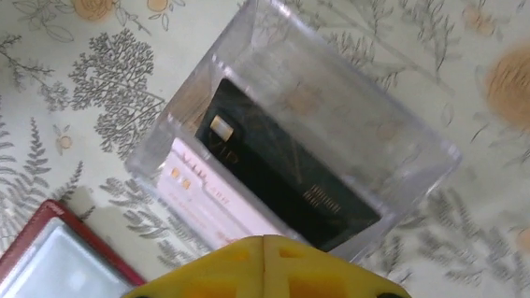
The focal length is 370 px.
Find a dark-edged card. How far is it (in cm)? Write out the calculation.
Position in the image: (267, 160)
Edge pixels: (208, 107), (352, 236)
Apparent size = sqrt((352 - 208)^2 + (236 - 107)^2) = 193 px
Real size ≈ 8.5 cm
Depth = focal length * real size / apparent size = 370 * 8.5 / 193 = 16.3 cm
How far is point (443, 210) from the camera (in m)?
0.191
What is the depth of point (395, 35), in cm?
19.9
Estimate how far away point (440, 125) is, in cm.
19.3
